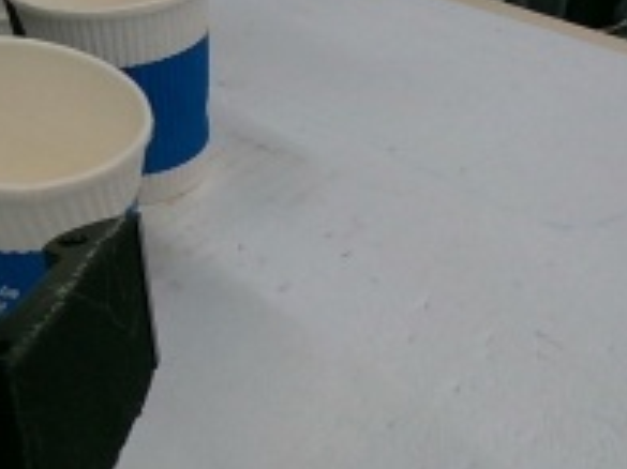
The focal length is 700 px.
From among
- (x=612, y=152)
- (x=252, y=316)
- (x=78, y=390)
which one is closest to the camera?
(x=78, y=390)

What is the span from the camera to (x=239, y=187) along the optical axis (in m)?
0.33

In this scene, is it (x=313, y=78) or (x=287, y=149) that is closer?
(x=287, y=149)

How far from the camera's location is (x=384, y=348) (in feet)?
0.82

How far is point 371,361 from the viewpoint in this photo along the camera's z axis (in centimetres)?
24.5

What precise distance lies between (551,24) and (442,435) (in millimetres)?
367

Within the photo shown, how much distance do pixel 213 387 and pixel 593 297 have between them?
15.0 cm

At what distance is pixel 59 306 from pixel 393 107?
0.33m

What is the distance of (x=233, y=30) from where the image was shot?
0.48 meters

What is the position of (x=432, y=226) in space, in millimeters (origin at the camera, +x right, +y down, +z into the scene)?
(53, -3, 307)

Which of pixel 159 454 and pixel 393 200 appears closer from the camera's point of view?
pixel 159 454

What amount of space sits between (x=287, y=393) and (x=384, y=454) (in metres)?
0.04

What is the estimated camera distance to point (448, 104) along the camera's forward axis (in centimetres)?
39.7

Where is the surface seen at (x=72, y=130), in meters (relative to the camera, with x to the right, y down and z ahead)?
(-0.073, -0.031, 0.219)

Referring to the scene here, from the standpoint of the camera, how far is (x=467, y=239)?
0.30m

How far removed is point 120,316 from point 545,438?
0.17m

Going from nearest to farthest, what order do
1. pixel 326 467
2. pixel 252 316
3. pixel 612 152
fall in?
1. pixel 326 467
2. pixel 252 316
3. pixel 612 152

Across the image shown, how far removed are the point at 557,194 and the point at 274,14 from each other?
26.2cm

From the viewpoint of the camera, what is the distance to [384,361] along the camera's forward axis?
244mm

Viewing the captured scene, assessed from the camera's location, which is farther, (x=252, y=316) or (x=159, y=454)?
(x=252, y=316)

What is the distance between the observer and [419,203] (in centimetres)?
32.0

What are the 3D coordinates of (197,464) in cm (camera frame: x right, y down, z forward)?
(-3.6, 7.1, 21.2)

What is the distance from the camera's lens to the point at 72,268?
89 mm
